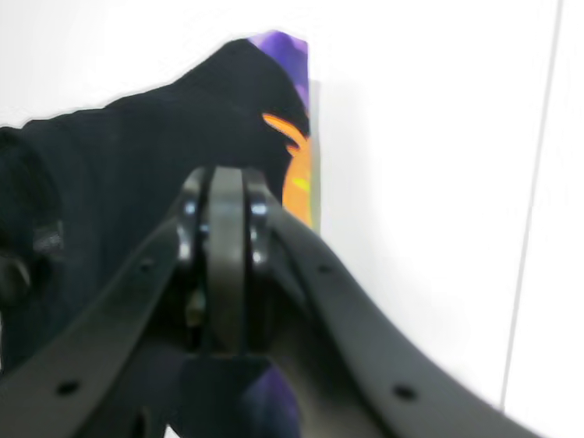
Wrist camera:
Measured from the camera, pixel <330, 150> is 235 millimeters away.
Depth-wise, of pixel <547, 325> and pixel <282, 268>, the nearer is pixel <282, 268>.
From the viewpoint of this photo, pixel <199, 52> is 269 millimeters away.
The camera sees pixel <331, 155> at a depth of 235 millimeters.
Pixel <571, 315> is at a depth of 192 millimeters.
